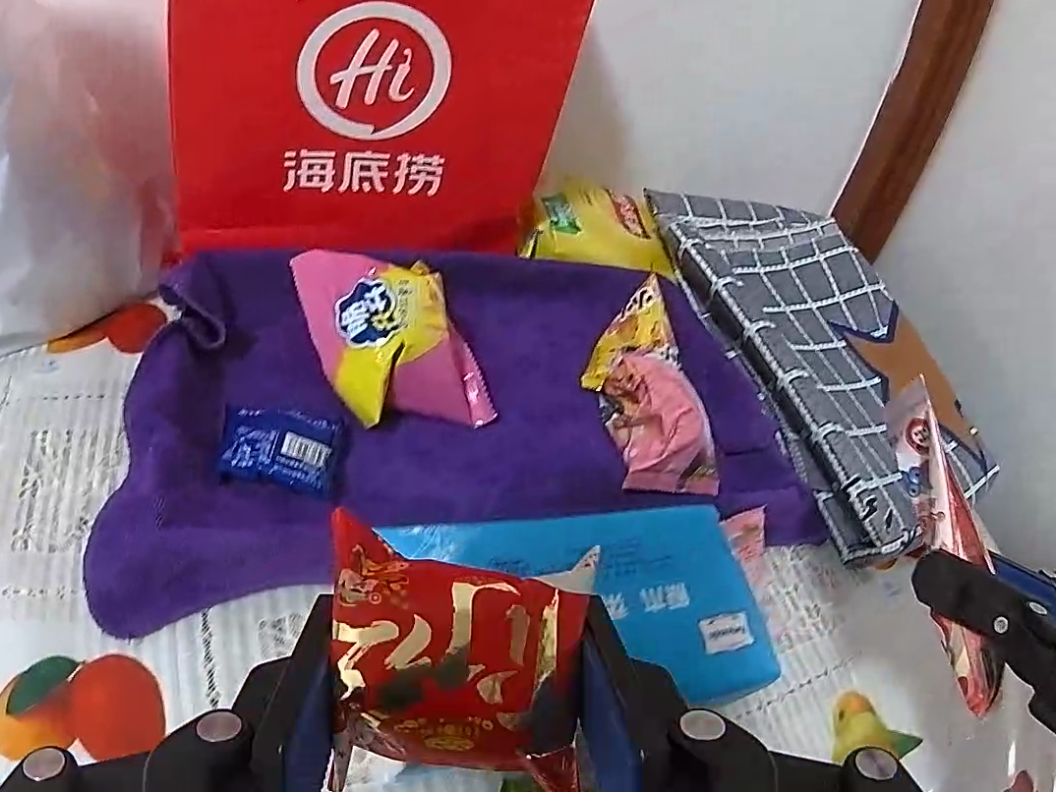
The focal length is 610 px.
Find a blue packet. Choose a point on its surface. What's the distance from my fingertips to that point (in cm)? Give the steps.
Where the fingertips would meet: at (457, 614), depth ≈ 13.1 cm
Blue packet: at (285, 446), depth ≈ 27.6 cm
Ahead = object depth − fingertip depth = 27.6 − 13.1 = 14.5 cm
Right of the fingertips ≈ -8.1 cm
Down from the fingertips ≈ -4.0 cm
Distance = √(ahead² + right² + down²) = √(14.5² + (-8.1)² + (-4.0)²) = 17.1 cm
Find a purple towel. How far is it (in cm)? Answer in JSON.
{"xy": [182, 539], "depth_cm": 21.7}
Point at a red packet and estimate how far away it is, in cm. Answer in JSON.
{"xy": [455, 664], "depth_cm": 9.5}
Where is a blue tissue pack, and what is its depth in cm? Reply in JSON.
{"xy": [674, 589], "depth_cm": 21.8}
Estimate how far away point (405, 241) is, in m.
0.370
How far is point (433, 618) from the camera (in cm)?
9.7
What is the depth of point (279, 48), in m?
0.254
